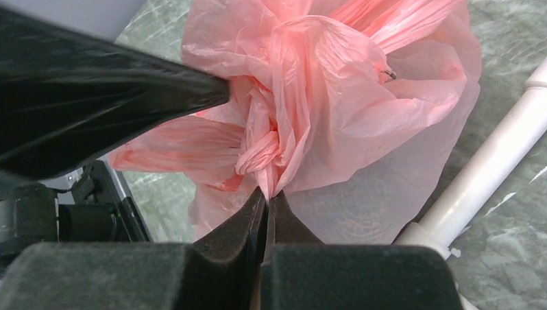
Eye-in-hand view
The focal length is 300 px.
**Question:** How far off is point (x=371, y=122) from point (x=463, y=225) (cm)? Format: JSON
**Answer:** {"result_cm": 14.8}

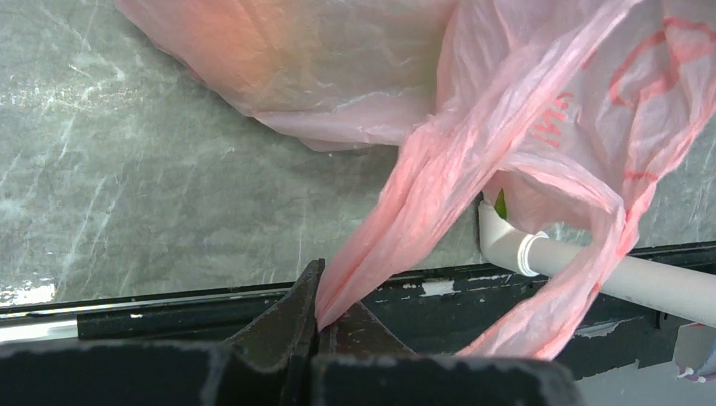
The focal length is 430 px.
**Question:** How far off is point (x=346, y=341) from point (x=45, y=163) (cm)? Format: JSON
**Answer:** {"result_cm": 20.5}

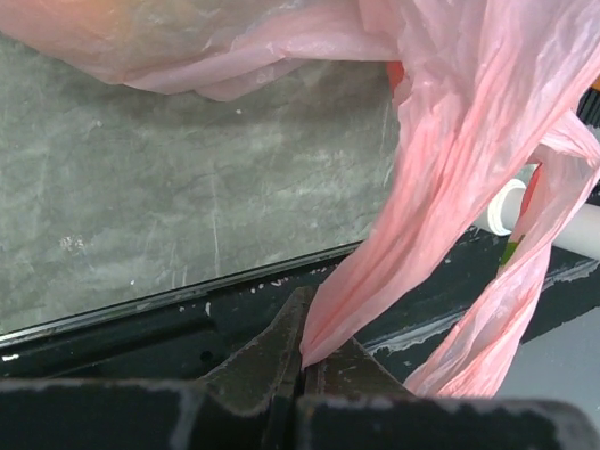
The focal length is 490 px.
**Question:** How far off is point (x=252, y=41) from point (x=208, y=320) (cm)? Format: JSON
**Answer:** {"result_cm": 13.6}

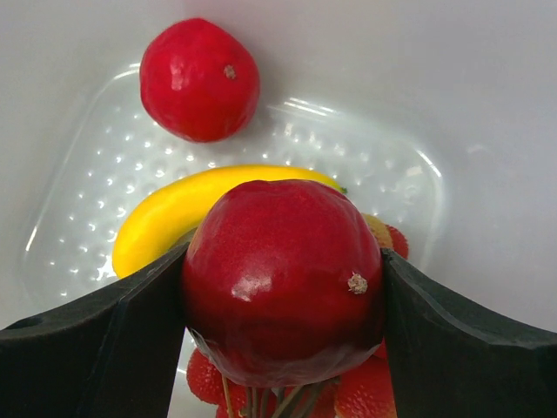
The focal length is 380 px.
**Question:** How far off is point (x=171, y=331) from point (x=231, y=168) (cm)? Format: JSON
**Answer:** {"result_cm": 14.3}

